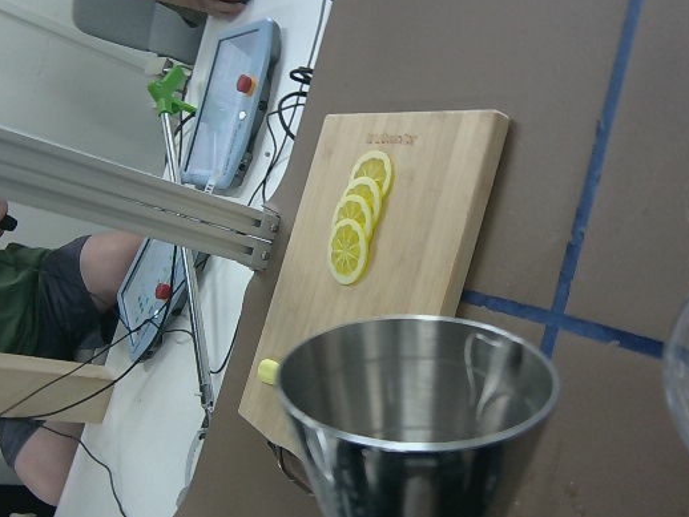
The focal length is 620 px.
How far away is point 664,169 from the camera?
0.374 meters

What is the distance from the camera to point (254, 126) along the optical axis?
40.22 inches

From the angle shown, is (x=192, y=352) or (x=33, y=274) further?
(x=33, y=274)

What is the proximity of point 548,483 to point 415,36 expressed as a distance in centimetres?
41.9

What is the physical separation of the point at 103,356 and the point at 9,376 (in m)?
0.225

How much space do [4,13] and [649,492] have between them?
8.225 ft

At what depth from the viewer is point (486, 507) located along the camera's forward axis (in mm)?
188

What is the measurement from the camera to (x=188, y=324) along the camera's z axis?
42.19 inches

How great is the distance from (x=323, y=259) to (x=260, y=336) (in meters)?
0.133

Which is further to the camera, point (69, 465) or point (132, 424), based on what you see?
point (69, 465)

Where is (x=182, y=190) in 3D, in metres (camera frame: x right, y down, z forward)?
(-0.164, -0.069, 0.632)

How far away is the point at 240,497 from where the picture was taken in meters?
0.644

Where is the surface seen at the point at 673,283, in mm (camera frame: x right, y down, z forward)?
(191, 15, 355)

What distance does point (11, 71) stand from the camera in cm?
221.7

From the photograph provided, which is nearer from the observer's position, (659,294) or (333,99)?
(659,294)

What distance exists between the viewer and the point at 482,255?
18.51 inches

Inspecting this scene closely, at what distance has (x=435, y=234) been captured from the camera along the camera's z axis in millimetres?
492

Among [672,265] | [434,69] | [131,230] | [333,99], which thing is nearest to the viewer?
[672,265]

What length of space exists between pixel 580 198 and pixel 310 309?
281 millimetres

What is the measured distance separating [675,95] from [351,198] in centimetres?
27.9

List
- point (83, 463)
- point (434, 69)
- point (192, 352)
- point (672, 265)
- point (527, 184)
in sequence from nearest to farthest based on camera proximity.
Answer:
point (672, 265) → point (527, 184) → point (434, 69) → point (192, 352) → point (83, 463)

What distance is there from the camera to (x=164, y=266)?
44.73 inches

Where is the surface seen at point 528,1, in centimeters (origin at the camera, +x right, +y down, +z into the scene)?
(14.9, -20.7, 49.1)
